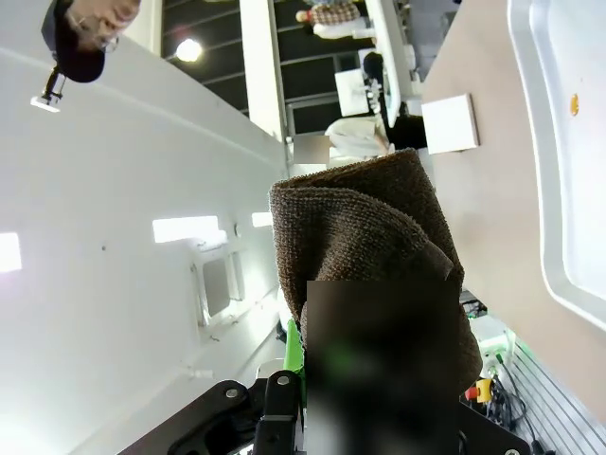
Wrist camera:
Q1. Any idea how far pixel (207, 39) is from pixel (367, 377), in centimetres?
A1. My estimate is 777 centimetres.

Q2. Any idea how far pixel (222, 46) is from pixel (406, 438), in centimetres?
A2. My estimate is 765 centimetres.

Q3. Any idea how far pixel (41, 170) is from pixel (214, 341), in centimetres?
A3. My estimate is 226 centimetres.

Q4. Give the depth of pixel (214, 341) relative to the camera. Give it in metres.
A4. Estimated at 3.17 metres.

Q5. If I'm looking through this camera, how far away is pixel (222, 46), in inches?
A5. The depth is 251 inches.

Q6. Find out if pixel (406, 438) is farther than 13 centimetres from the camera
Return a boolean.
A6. False

